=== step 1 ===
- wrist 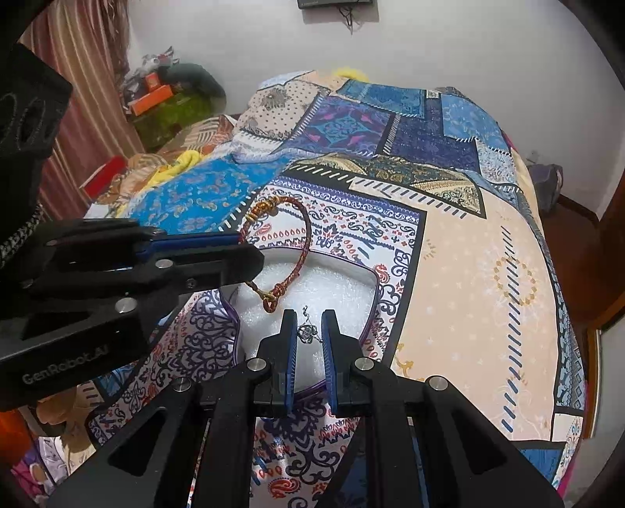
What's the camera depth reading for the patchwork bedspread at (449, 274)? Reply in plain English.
17.6 cm from the camera.
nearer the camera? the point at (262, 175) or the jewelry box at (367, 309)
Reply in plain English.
The jewelry box at (367, 309) is closest.
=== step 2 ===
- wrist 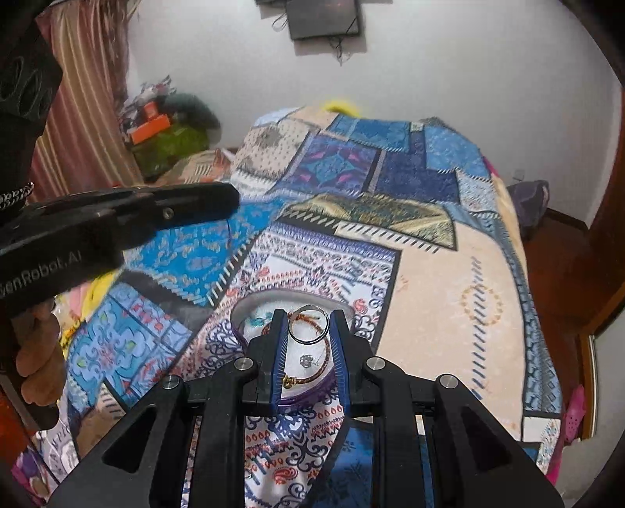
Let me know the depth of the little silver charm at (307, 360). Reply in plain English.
It's roughly 16.5 cm from the lens.
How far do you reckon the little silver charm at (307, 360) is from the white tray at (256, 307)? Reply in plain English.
Best guess: 6.3 cm.
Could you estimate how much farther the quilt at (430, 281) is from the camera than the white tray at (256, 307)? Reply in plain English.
Depth difference is 3.8 cm.
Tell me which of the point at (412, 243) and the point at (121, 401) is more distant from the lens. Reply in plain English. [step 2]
The point at (412, 243) is deeper.
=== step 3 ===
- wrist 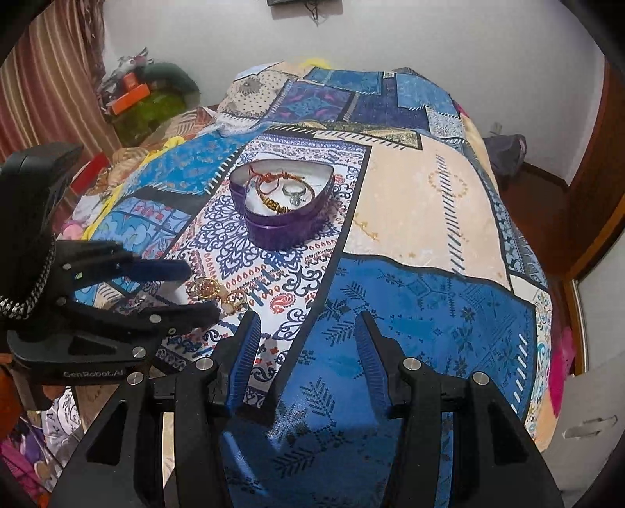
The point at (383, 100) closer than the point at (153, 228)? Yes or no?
No.
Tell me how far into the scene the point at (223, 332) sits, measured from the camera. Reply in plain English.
I'd estimate 14.9 cm.
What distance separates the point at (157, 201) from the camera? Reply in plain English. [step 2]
8.3 cm.
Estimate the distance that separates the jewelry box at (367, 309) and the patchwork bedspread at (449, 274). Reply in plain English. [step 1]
Around 9.5 cm.
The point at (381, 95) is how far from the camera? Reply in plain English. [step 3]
About 57.2 cm from the camera.
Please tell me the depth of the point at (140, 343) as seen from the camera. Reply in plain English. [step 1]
Depth: 5.8 cm.
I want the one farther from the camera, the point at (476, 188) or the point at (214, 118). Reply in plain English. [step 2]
The point at (214, 118) is the farther one.
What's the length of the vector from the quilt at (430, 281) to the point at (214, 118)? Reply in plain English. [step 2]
Around 181.3 cm, point to point.
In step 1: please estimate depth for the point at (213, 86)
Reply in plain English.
The depth is 127.2 cm.
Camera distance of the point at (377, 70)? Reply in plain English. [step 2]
98.6 cm.
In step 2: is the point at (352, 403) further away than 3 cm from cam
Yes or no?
Yes.
